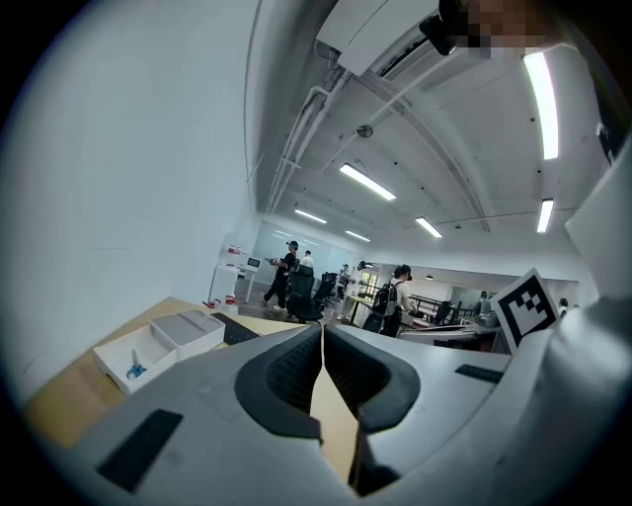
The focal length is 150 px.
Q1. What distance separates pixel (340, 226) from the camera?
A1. Roughly 5477 millimetres.

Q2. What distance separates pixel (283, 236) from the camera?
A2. Roughly 4958 millimetres.

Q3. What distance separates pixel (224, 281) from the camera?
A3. Roughly 1731 millimetres.

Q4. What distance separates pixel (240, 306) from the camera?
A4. Roughly 2555 millimetres.

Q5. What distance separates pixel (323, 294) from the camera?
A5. Roughly 2678 millimetres.

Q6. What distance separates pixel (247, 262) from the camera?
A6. Roughly 3005 millimetres.

